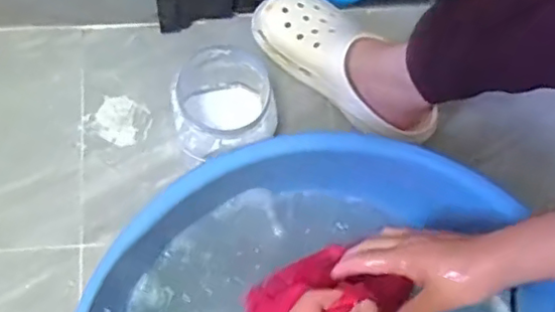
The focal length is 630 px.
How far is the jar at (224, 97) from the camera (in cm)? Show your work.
Edges: (215, 45), (215, 154)
Actual span ~ 12.1 cm
Apparent span = 154 - 45 = 109 px
Distance = focal length * actual span / apparent span = 630 * 12.1 / 109 = 69.9 cm
